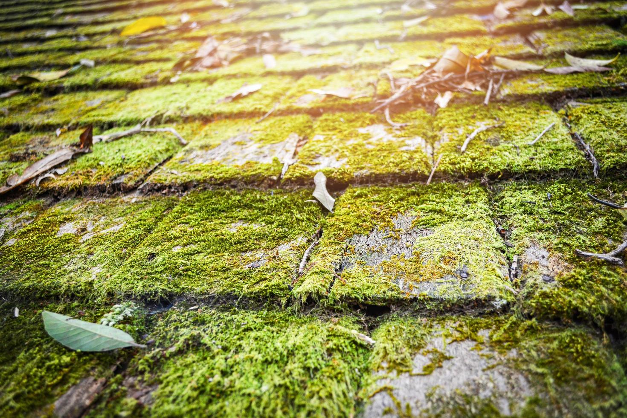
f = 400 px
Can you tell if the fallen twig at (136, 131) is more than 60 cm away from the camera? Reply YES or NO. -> NO
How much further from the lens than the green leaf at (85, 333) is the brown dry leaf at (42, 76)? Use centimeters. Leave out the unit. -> 39.4
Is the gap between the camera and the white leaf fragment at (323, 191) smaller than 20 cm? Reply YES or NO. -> NO
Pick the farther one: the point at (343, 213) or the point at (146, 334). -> point at (343, 213)
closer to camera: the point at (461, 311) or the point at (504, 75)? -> point at (461, 311)
